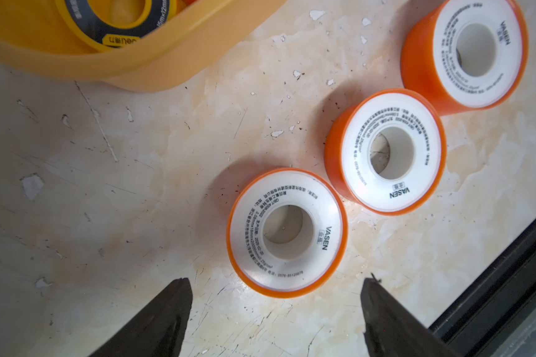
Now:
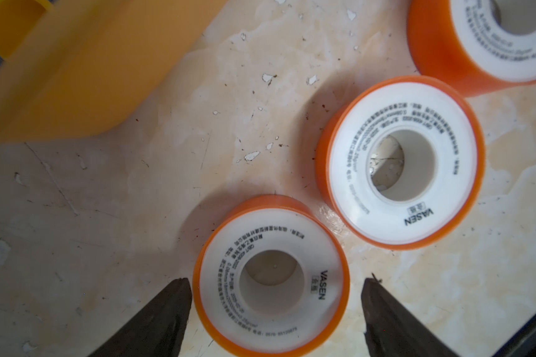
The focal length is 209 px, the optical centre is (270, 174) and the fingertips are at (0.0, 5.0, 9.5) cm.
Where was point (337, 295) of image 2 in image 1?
[336, 247]
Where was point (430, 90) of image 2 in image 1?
[415, 102]
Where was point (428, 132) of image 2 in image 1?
[411, 131]
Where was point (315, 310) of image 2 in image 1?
[318, 258]
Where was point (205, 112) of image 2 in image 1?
[244, 91]
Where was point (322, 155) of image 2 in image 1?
[334, 139]
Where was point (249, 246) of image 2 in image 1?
[274, 200]
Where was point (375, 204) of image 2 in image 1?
[371, 179]
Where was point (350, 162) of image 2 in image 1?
[357, 145]
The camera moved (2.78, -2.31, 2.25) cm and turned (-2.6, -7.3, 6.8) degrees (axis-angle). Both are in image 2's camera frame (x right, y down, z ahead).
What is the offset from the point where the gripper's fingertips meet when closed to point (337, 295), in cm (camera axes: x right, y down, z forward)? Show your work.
Match in image 1: (336, 247)
Lens distortion: small
Without the rotation = (336, 247) rotated by (2.6, 7.3, -6.8) degrees = (374, 230)
Shift in y = 230 - 295 = -65 px
Pixels from centre = 230 - 174 = 56 px
Depth = (focal length * move down - pixels from centre * move ahead) / shift = (209 * (-2.31) - 56 * 2.25) / (-65) = (-482.79 - 126) / (-65) = -608.79 / (-65) = 9.4 cm
Right of the camera ~ 3.0 cm
Down from the camera ~ 5.1 cm
From the fingertips = (right, down, depth) - fingertips = (3.0, 5.1, 9.4) - (0.0, 5.0, 9.5) = (3.0, 0.1, -0.1) cm
Is that point where the fingertips would close? maybe
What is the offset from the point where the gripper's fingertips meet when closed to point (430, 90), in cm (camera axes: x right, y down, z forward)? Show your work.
Match in image 1: (415, 102)
Lens distortion: small
Without the rotation = (415, 102) rotated by (2.6, 7.3, -6.8) degrees = (450, 62)
Shift in y = 62 - 90 = -28 px
Pixels from centre = 62 - 174 = -112 px
Depth = (focal length * move down - pixels from centre * move ahead) / shift = (209 * (-2.31) - (-112) * 2.25) / (-28) = (-482.79 - (-252)) / (-28) = -230.79 / (-28) = 8.2 cm
Right of the camera ~ 6.3 cm
Down from the camera ~ -3.1 cm
From the fingertips = (right, down, depth) - fingertips = (6.3, -3.1, 8.2) - (0.0, 5.0, 9.5) = (6.3, -8.1, -1.3) cm
Is that point where the fingertips would close? no
